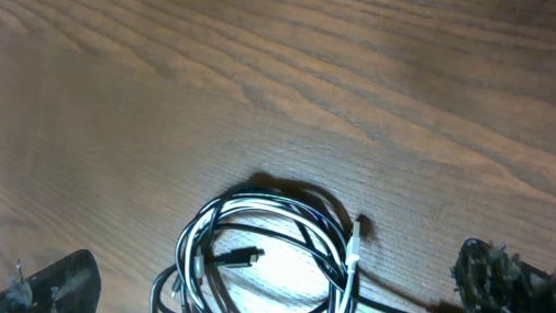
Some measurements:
The distance from the camera to the surface at (70, 65) is 32.1 centimetres.
Of the pair the surface at (376, 57) and the surface at (21, 0), the one farther out is the surface at (21, 0).
Relative to the camera, the surface at (523, 159) sits at a depth of 20.6 centimetres.
